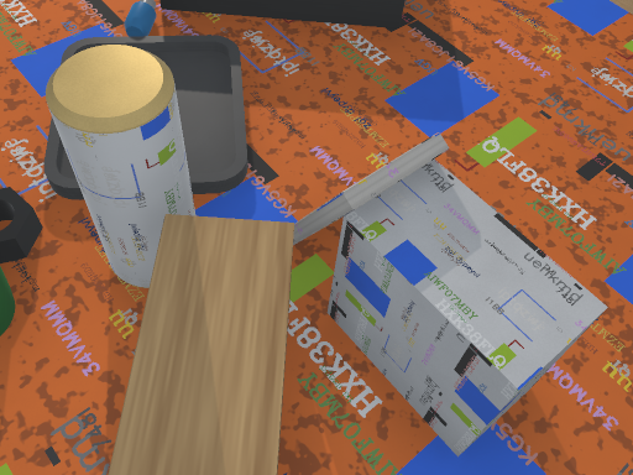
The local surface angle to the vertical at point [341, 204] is 1 deg.
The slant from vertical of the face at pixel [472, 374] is 0 deg.
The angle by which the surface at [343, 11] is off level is 90 deg.
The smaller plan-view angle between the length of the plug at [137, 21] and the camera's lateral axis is 83 deg.
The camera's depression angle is 55 deg.
